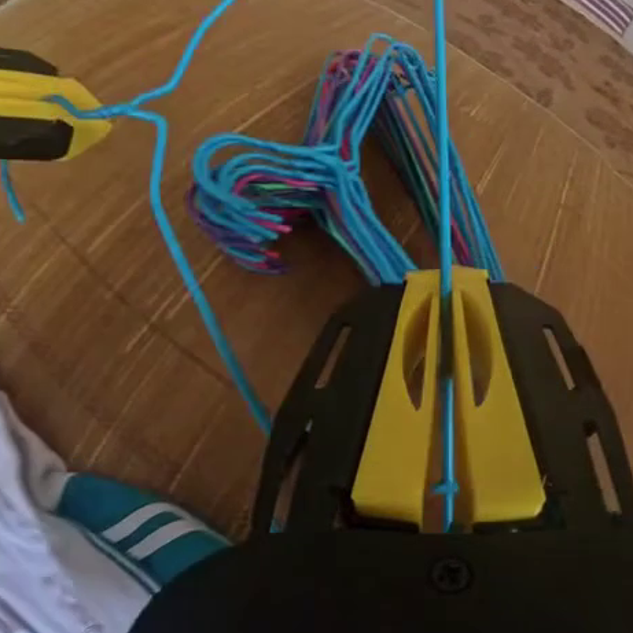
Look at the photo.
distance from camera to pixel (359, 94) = 34 cm
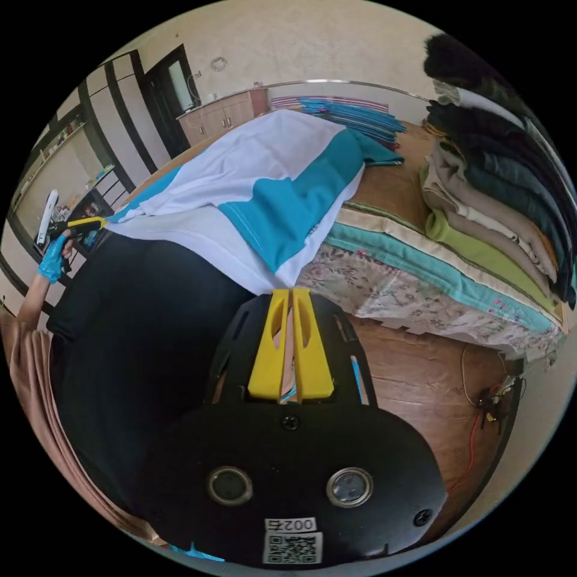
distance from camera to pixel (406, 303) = 34 cm
